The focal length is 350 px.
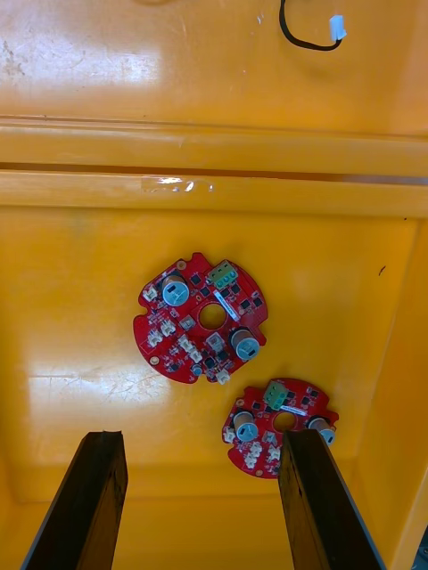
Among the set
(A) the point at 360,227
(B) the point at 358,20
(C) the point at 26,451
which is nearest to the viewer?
(B) the point at 358,20

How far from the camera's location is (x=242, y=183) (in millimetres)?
153

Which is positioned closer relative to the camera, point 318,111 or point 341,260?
point 318,111

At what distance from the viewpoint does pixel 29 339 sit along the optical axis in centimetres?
24.7

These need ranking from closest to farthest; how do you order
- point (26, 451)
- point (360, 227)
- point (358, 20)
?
1. point (358, 20)
2. point (360, 227)
3. point (26, 451)

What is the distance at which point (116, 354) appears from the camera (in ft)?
0.834

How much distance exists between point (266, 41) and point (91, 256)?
163 mm

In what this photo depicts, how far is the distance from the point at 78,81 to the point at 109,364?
18.5 cm

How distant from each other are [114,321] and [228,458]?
0.479 feet

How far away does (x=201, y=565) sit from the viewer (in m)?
0.281

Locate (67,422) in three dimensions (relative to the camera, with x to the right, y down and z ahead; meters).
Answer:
(-0.109, 0.116, 0.275)

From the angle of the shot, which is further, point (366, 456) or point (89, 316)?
point (366, 456)

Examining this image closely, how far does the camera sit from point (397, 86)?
0.663 ft

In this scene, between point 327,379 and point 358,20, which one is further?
point 327,379

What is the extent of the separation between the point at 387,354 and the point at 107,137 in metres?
0.248

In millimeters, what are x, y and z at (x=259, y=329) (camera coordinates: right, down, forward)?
(39, 39, 253)

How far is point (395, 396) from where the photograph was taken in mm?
258

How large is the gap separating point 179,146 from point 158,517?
0.311 meters

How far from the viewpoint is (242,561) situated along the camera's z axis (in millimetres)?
284

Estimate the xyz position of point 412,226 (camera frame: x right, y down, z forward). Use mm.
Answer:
(139, -33, 233)

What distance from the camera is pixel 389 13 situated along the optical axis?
189mm

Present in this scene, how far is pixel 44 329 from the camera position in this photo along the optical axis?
24.4 cm

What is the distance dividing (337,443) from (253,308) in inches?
6.16
